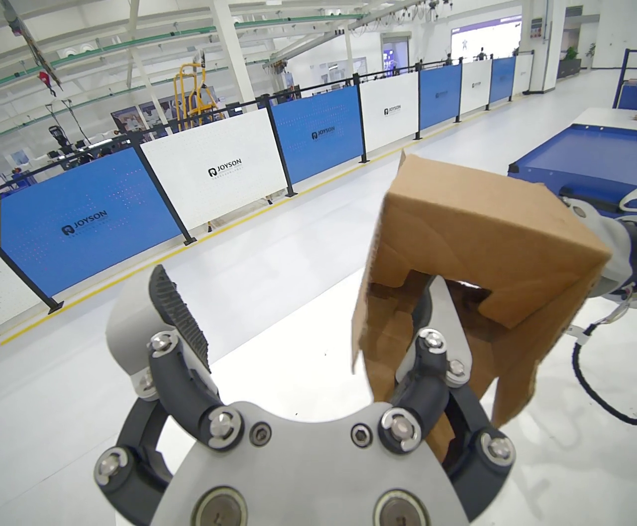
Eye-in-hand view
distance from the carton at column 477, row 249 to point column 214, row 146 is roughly 2.79 m
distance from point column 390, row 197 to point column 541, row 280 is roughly 0.08 m
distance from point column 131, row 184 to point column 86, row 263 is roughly 0.84 m
